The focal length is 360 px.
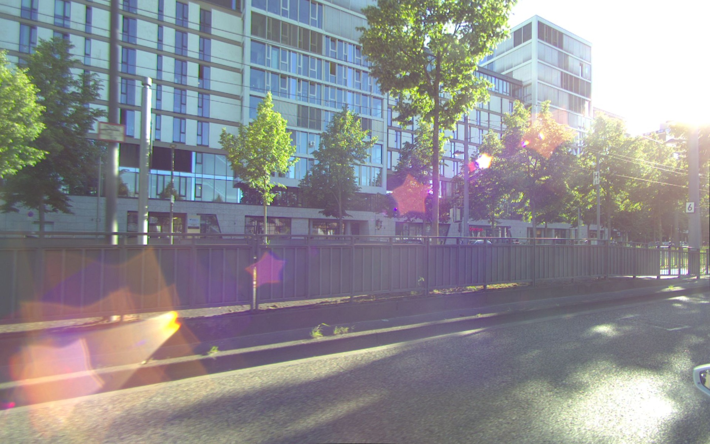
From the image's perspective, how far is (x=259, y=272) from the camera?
4.68 m

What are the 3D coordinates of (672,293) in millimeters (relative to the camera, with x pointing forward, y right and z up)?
(9301, 8037, -1691)

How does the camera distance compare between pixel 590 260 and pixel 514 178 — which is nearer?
pixel 590 260

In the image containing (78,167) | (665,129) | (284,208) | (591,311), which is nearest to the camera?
(591,311)

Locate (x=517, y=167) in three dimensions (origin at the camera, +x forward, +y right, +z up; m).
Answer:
(28.37, 12.43, 4.30)

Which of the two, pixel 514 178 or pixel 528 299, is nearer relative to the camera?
pixel 528 299

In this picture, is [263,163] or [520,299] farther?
[263,163]

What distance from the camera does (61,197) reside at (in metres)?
23.4

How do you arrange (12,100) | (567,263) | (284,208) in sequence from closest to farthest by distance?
(567,263) < (12,100) < (284,208)

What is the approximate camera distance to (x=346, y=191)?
1280 inches

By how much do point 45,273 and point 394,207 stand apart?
34.6 metres

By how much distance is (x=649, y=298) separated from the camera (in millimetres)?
8583

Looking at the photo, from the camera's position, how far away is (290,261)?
16.2 ft

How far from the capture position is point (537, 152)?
2604 cm

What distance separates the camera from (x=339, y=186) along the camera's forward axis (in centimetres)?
3210

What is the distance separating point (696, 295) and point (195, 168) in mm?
39750

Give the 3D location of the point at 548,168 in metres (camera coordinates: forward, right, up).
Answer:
(24.89, 13.01, 3.67)

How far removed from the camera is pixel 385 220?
165 ft

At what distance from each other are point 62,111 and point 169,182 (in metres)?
11.6

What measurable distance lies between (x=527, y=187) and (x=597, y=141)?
447 inches

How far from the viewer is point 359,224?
5051 cm

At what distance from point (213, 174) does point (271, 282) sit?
1489 inches

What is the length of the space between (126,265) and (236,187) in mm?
38293
